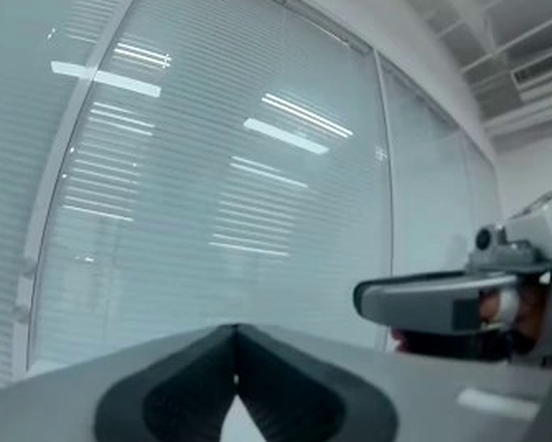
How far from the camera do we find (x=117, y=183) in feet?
1.598

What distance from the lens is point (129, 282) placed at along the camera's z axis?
1.580 feet

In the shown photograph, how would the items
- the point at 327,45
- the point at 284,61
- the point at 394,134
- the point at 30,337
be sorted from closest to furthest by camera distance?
1. the point at 30,337
2. the point at 284,61
3. the point at 327,45
4. the point at 394,134

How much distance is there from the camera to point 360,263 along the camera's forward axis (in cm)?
88.8

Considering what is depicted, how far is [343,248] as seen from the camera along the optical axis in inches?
33.49

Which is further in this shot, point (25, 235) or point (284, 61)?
point (284, 61)

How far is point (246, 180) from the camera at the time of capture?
0.676 metres

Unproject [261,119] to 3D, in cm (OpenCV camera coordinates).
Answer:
(-3.8, -31.3, 73.2)

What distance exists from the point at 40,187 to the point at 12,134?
0.158m

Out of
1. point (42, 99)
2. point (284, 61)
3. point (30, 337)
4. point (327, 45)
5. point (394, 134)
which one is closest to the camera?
point (30, 337)

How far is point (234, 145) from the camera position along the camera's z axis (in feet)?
2.199

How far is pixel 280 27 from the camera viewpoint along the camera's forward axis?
2.813 ft

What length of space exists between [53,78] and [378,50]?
149.9cm

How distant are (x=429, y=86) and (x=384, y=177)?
3.523 ft

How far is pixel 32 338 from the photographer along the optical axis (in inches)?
13.39

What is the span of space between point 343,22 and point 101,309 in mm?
1550

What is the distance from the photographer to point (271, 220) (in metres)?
0.704

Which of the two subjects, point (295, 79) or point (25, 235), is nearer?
point (25, 235)

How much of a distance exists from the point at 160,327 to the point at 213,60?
77.4 centimetres

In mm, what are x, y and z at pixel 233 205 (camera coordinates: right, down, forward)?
(-111, -41, 645)

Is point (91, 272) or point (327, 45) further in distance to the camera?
point (327, 45)

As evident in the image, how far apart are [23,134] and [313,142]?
0.844 m

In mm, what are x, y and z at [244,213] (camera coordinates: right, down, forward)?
(-83, -20, 661)
